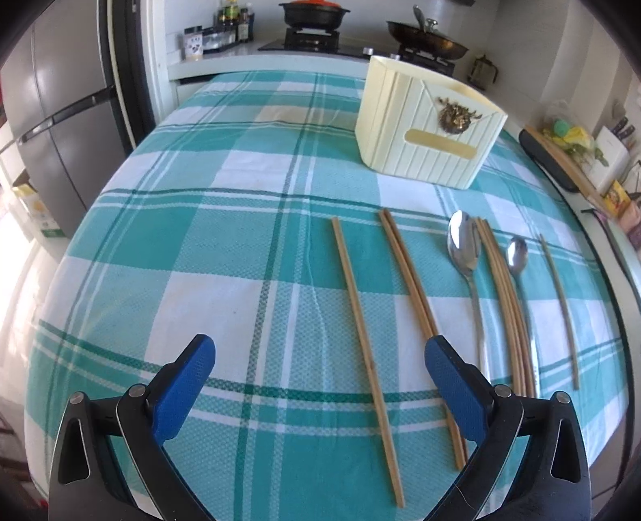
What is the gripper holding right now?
The gripper isn't holding anything; its jaws are open and empty.
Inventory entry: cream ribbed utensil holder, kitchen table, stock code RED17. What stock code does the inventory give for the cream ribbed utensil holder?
The inventory gives its stock code as RED17.
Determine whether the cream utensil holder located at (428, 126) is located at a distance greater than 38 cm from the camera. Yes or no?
No
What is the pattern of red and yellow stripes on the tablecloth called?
It's teal and white plaid, not red and yellow.
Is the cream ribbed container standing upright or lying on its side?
Lying on its side
